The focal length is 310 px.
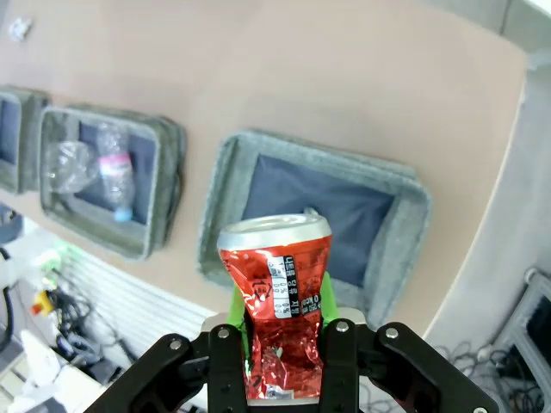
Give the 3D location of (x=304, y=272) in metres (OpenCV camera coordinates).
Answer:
(0.011, 0.021, 0.112)

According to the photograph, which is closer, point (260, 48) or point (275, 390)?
point (275, 390)

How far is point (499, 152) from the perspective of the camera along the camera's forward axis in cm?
37.6

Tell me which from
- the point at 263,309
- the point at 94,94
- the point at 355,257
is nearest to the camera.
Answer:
the point at 263,309

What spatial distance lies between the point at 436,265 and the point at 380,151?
19.4 centimetres

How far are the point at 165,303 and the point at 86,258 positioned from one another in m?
0.27

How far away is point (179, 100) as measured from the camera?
1.507 ft

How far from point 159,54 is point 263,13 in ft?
0.60

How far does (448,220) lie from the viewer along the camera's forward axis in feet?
1.36

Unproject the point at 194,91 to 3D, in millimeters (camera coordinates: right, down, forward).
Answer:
(-122, -189, 452)

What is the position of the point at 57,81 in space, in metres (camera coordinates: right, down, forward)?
(-0.449, -0.276, 0.502)

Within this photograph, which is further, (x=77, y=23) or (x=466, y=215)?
(x=77, y=23)

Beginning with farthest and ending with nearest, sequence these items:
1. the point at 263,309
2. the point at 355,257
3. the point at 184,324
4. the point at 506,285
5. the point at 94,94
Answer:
1. the point at 506,285
2. the point at 184,324
3. the point at 94,94
4. the point at 355,257
5. the point at 263,309

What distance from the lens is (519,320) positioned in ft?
3.44

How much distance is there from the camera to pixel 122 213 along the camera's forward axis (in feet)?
1.68

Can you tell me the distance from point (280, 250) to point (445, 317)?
1362 millimetres

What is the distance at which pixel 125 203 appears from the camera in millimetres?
508

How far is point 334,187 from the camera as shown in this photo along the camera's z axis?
43.1cm

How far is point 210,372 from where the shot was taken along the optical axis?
86mm

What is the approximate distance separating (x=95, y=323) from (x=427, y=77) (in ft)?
3.34

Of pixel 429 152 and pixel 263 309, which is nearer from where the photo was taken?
pixel 263 309

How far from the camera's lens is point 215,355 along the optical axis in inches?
3.65

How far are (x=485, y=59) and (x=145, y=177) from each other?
571mm
